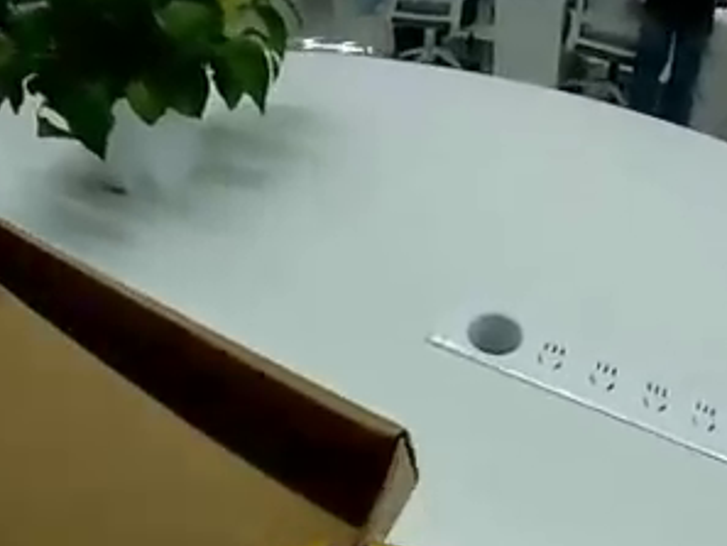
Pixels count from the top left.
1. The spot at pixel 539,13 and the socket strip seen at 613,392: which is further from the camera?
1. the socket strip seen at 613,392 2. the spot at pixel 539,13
2
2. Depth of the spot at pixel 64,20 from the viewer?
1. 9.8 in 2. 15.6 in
2
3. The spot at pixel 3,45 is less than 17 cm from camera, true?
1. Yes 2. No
2
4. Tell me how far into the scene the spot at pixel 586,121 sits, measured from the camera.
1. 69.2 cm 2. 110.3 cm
1
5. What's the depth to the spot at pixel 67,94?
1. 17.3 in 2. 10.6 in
1
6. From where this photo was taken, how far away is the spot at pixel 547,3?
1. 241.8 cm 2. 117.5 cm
1
